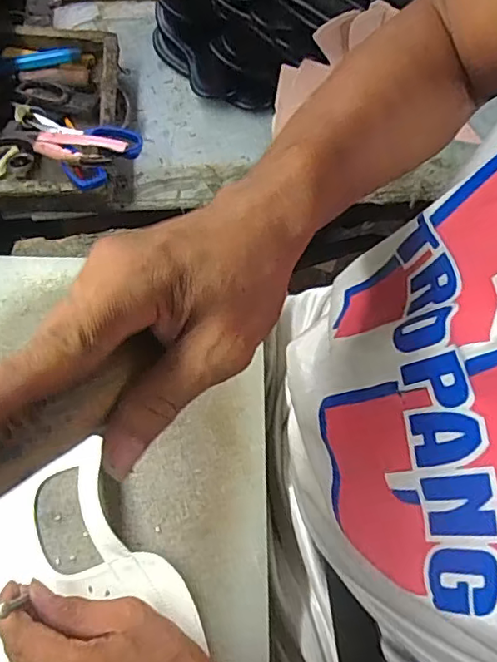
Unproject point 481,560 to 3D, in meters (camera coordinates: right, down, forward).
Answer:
(0.106, 0.107, 0.296)

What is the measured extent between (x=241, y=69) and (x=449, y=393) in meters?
0.59

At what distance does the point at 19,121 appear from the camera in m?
0.65

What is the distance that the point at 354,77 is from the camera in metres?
0.34

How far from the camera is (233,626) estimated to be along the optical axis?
40.1cm

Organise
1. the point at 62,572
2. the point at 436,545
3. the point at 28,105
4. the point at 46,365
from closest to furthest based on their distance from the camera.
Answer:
1. the point at 46,365
2. the point at 436,545
3. the point at 62,572
4. the point at 28,105

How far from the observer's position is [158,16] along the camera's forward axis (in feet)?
2.60

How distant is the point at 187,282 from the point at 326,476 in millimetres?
211

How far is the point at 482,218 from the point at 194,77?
578mm

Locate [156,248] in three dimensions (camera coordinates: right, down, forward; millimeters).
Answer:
(-41, -36, 227)

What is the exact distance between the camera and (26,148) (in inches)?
24.22

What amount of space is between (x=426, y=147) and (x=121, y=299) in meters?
0.26

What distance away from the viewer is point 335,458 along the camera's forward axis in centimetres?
37.9

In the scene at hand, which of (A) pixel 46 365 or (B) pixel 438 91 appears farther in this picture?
(B) pixel 438 91

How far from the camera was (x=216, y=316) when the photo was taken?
233mm

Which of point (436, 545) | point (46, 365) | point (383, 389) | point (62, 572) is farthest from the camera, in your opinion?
point (62, 572)

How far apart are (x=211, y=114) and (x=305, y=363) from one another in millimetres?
468

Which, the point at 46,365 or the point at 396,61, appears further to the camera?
the point at 396,61

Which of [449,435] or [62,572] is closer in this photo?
[449,435]

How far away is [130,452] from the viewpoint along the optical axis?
0.23 m

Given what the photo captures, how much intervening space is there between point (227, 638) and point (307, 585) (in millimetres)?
89

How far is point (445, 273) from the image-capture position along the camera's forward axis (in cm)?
35.7

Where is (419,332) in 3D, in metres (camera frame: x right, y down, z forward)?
(0.095, -0.002, 0.346)
